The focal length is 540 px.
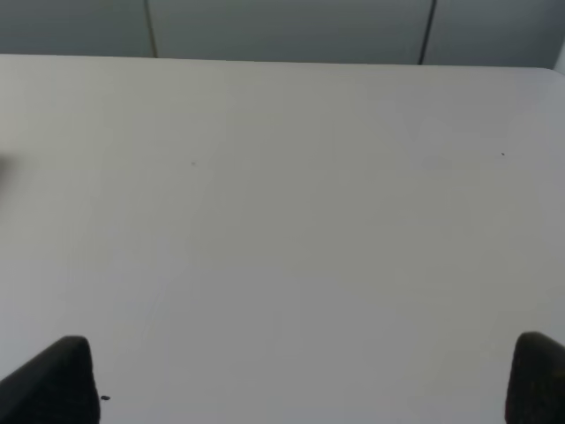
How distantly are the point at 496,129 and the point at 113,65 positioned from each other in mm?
438

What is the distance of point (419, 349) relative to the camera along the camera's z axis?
39.6 centimetres

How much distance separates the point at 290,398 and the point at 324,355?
40 millimetres

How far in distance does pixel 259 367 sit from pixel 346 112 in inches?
11.99

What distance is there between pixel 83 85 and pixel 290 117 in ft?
0.789

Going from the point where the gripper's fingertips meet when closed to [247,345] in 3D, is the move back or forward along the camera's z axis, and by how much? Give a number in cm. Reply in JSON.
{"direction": "forward", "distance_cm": 27.6}

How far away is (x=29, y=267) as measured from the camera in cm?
44.1

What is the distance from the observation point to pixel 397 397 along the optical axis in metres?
0.373

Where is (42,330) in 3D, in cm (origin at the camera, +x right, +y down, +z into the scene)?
(-17.9, 8.6, 40.2)

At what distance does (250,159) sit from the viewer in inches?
20.88

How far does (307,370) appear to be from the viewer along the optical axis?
384 mm

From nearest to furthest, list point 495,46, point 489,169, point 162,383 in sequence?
point 162,383, point 489,169, point 495,46

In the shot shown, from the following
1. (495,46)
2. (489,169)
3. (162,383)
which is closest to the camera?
(162,383)

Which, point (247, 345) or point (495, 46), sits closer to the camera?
point (247, 345)

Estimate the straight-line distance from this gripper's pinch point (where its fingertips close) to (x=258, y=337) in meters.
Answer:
0.288

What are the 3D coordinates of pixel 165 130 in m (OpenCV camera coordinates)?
(-0.123, -0.087, 0.560)

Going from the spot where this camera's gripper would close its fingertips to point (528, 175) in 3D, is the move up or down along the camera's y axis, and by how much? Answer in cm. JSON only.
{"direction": "up", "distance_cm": 6.7}

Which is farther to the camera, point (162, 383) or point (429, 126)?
point (429, 126)

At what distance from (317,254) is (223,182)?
12.1 centimetres

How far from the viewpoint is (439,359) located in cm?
39.2

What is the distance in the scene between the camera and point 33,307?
16.35 inches

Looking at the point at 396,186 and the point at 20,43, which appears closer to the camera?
the point at 396,186

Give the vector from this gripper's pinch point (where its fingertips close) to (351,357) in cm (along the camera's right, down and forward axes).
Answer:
(4.6, 7.4, 27.1)

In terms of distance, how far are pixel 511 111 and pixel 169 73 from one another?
38.4 cm

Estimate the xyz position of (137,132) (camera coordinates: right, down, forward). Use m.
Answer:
(-0.151, -0.083, 0.556)

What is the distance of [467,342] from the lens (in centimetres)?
40.1

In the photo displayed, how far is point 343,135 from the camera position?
0.555 meters
